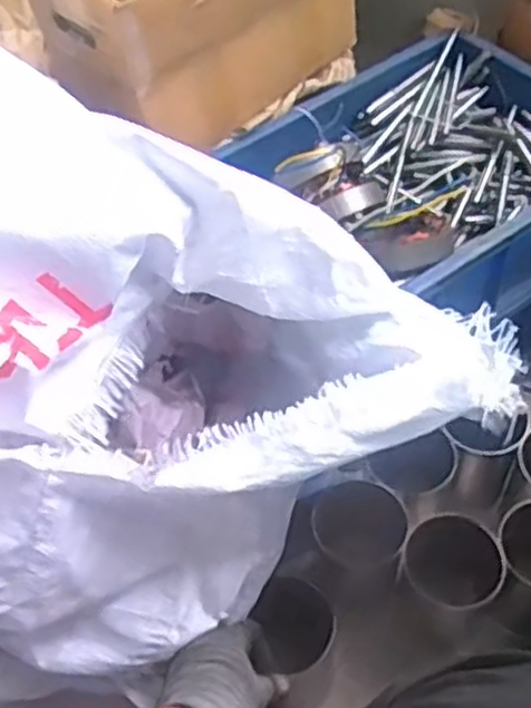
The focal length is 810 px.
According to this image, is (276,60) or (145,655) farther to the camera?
(276,60)

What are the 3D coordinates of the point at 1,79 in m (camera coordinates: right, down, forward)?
(-0.240, -0.250, 0.732)

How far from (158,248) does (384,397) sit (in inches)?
8.18

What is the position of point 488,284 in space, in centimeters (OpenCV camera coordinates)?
(24.0, -7.5, 88.4)

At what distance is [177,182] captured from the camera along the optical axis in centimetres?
62.9

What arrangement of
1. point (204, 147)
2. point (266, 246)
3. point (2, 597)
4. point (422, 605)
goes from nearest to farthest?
point (2, 597) < point (266, 246) < point (422, 605) < point (204, 147)

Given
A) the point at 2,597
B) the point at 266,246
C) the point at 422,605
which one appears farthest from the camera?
the point at 422,605

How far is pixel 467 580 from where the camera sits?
845 millimetres

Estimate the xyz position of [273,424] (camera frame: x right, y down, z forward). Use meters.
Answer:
(0.006, 0.053, 0.615)

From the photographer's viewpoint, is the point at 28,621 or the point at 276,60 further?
the point at 276,60

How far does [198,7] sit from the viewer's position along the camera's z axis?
0.79 m

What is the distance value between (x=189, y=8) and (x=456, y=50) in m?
0.39

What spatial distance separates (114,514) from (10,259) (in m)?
0.21

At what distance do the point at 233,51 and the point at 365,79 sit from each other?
0.20 metres

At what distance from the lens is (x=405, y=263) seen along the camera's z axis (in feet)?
2.63

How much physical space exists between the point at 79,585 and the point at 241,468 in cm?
15.7

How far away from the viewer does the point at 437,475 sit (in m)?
0.85

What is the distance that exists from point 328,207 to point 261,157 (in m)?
0.13

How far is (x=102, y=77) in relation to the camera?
0.85 meters

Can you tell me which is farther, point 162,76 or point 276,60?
point 276,60

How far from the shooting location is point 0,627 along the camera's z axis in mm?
639

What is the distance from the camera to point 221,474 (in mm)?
611

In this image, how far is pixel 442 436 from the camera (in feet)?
2.75
